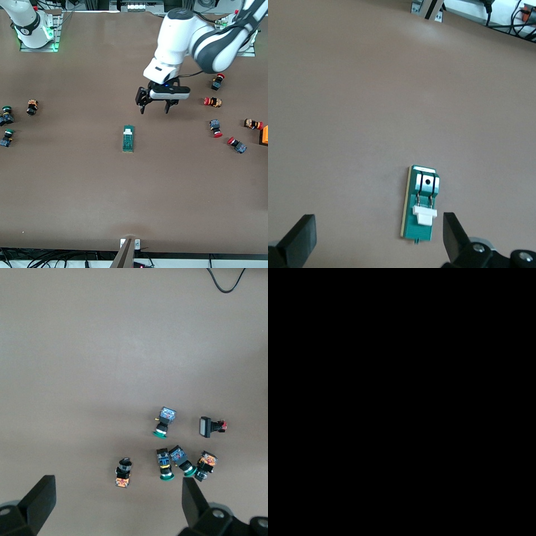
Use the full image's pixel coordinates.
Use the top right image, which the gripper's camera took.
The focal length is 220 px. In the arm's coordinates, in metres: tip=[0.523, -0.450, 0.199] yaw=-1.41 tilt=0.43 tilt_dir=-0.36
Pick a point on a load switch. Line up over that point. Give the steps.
Load switch: at (421, 204)
Spot straight below the gripper: (360, 208)
Error right in the image: about 0.094 m
Error up in the image: about 0.006 m
Image right, in the arm's axes = (cos(yaw), sin(yaw)) = (cos(-1.41), sin(-1.41)) = (0.160, -0.987)
Image up, in the arm's axes = (-sin(yaw), cos(yaw)) = (0.987, 0.160)
Move = error right * image right + error up * image up = 0.094 * (0.160, -0.987) + 0.006 * (0.987, 0.160) = (0.021, -0.092) m
Goal = tip + move = (0.523, -0.450) + (0.021, -0.092) = (0.544, -0.542) m
Distance to move = sqrt(0.021^2 + (-0.092)^2) = 0.094 m
Lined up already (within 0.02 m)? 0.094 >= 0.02, so no
